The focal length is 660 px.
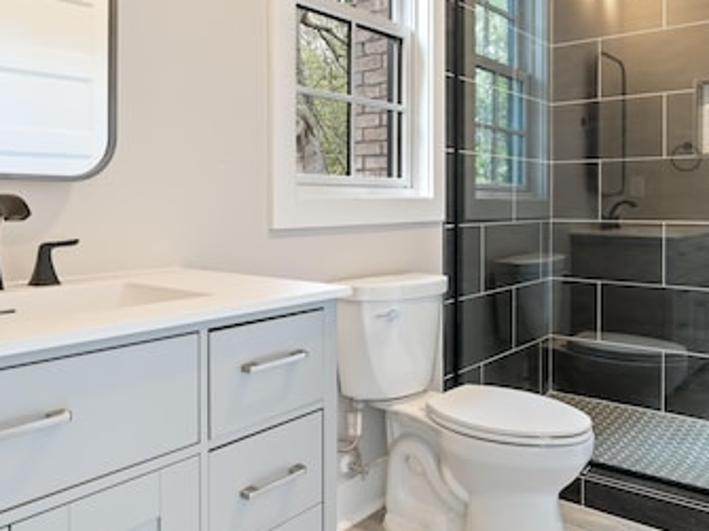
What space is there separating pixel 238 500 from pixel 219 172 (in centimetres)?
82

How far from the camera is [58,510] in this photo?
0.90 m

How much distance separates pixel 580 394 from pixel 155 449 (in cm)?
253

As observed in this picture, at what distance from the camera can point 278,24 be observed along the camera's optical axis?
5.70ft

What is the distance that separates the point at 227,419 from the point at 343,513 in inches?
46.6

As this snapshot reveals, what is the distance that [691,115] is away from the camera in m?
2.77

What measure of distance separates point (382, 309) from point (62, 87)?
102cm

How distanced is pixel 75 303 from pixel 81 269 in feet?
0.49

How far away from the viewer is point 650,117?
113 inches

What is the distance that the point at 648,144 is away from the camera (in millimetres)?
2885

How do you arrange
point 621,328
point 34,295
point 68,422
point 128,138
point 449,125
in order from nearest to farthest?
1. point 68,422
2. point 34,295
3. point 128,138
4. point 449,125
5. point 621,328

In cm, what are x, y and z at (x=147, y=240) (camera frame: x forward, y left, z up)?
(151, 46, 6)

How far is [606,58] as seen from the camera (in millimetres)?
2931

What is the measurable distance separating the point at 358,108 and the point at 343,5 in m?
0.34

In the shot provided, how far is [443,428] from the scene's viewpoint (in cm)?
188

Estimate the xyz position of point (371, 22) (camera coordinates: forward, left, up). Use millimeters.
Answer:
(2162, -59, 825)

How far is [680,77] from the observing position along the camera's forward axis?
277 cm

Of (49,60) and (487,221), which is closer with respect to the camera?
(49,60)

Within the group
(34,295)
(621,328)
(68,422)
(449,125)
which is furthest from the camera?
(621,328)

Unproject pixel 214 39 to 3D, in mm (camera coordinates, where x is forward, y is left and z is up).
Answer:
(1615, 345, 566)

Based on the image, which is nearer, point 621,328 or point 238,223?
point 238,223

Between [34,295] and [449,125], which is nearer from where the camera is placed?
[34,295]

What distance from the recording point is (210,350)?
107 cm
